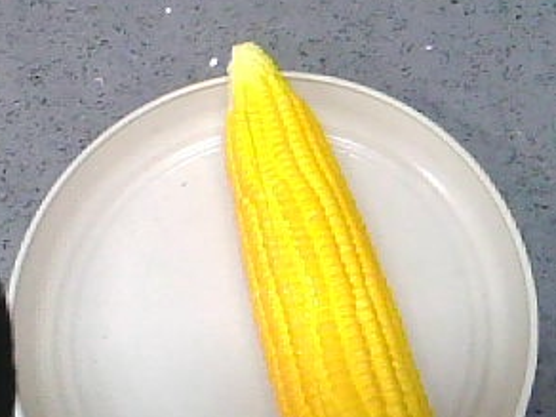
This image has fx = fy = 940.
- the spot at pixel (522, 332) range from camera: 14.0 inches
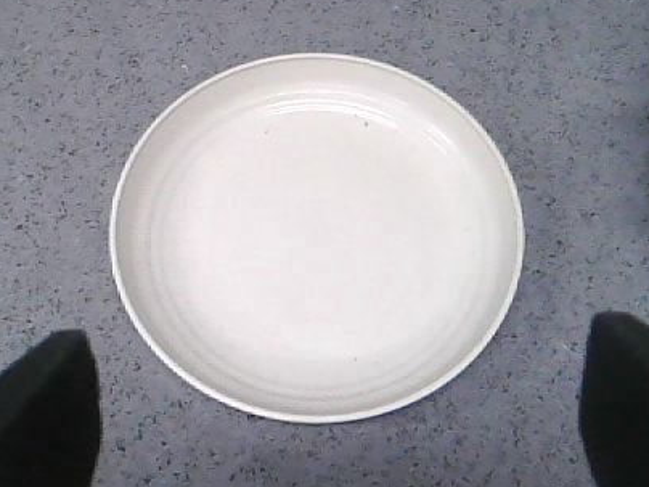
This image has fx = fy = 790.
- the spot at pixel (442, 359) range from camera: 14.1 inches
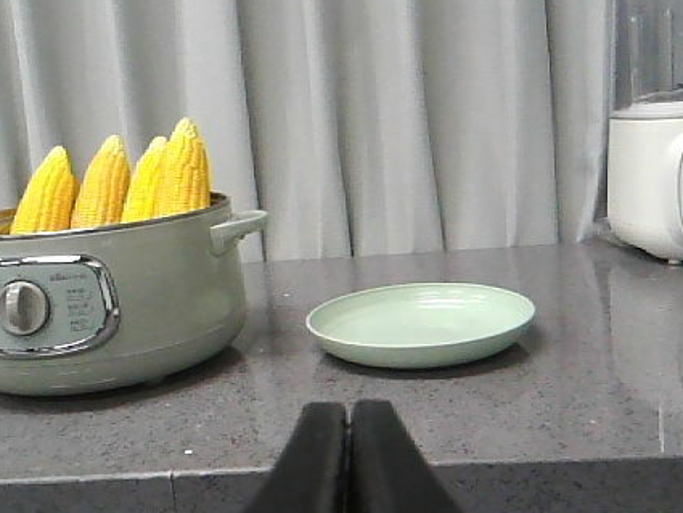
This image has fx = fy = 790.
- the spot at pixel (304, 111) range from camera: 42.9 inches
